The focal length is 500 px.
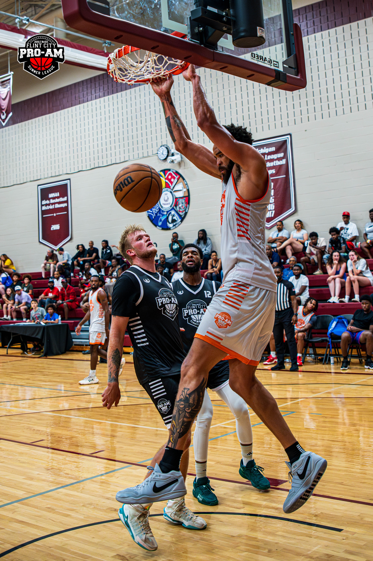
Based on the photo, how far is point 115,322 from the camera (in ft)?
9.66

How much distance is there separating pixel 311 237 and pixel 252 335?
1043 cm

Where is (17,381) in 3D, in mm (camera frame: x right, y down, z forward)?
(-3092, 1844, 9125)

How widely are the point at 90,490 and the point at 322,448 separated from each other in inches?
79.6

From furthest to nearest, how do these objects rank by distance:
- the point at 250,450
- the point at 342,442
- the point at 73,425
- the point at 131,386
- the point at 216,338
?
the point at 131,386, the point at 73,425, the point at 342,442, the point at 250,450, the point at 216,338

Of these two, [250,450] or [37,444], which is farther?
[37,444]

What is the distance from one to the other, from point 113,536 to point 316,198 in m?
11.7

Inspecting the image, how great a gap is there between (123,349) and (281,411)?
7.93 metres

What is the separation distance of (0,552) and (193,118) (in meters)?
14.4

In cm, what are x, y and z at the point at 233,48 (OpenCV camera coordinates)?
(29, -144, 310)

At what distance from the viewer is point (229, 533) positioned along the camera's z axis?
9.09ft

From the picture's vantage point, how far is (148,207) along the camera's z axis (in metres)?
4.25

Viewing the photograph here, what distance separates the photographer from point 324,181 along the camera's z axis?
1320 cm

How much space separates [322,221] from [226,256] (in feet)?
36.0

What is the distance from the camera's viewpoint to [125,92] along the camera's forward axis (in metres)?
16.9

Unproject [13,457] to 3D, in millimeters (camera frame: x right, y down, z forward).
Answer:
(-1529, 1566, 4426)

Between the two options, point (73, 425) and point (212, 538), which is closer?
point (212, 538)

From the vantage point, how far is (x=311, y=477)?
2.64m

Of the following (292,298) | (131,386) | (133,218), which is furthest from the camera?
(133,218)

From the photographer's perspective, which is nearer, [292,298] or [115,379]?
[115,379]

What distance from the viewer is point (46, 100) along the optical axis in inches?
754

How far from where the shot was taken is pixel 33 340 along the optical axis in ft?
43.9

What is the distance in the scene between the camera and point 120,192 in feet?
14.1
